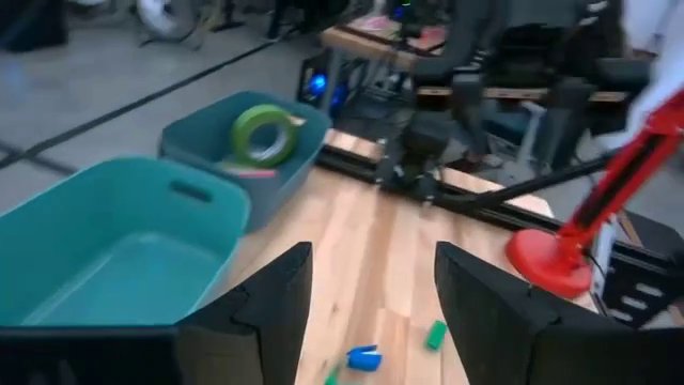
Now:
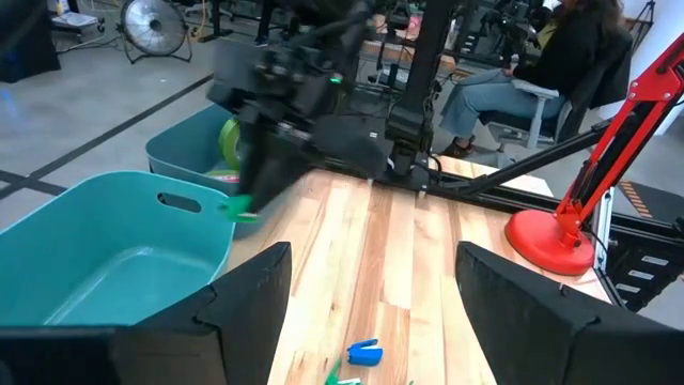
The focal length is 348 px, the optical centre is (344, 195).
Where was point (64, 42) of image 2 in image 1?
[71, 18]
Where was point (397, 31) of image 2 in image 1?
[409, 40]
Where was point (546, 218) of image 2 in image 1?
[547, 239]
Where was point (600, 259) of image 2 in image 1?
[597, 284]
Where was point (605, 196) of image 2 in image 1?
[607, 222]
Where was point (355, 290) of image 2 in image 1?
[357, 294]
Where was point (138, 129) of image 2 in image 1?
[144, 112]
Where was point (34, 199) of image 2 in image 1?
[33, 171]
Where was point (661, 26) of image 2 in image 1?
[667, 58]
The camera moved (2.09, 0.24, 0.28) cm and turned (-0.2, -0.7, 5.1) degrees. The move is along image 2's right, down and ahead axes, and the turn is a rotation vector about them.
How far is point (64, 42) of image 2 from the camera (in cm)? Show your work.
Same point in image 1: (71, 18)
Lens distortion: small
Without the rotation = (71, 18) rotated by (0.2, 0.7, -5.1) degrees = (63, 43)
Shift in x = 63 − 64 = -1 px, too small to triangulate
Estimated depth ≈ 330.2 cm
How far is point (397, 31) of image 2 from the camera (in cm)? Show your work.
Same point in image 1: (409, 40)
Lens distortion: small
Without the rotation = (409, 40) rotated by (0.2, 0.7, -5.1) degrees = (399, 33)
Shift in x = 399 − 397 = 2 px, too small to triangulate
Estimated depth ≈ 172.6 cm
